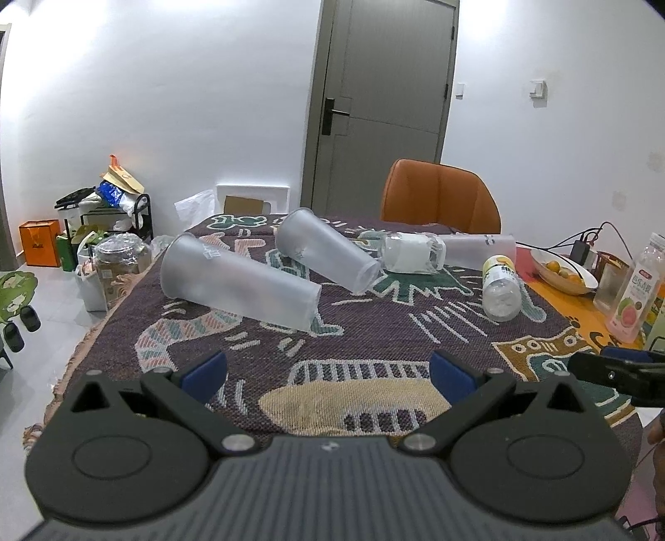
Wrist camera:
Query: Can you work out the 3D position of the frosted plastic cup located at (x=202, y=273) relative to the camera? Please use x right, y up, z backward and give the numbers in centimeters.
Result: (-14.4, 0.6, -32.9)
